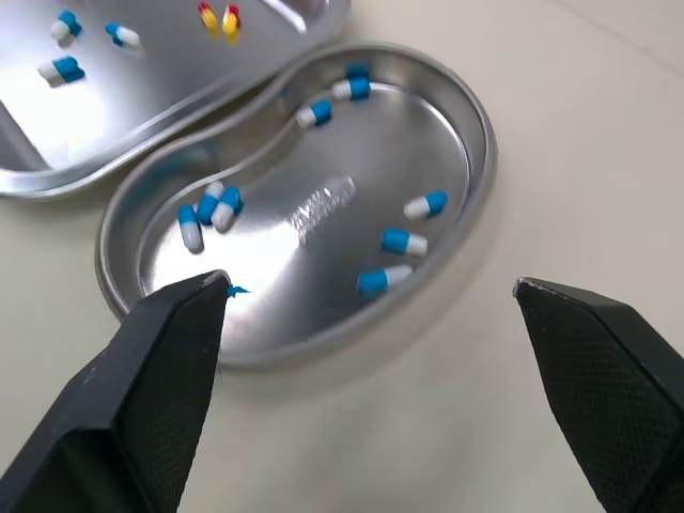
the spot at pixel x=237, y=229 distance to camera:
7.4 inches
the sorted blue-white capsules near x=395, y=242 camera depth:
7.1 inches
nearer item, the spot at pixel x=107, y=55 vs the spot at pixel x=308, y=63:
the spot at pixel x=308, y=63
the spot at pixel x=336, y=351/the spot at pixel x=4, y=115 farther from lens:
the spot at pixel x=4, y=115
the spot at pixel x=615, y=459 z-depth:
2.7 inches
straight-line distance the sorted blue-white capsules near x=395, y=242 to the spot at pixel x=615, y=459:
4.8 inches
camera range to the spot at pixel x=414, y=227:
7.4 inches
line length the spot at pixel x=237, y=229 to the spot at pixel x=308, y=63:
3.5 inches
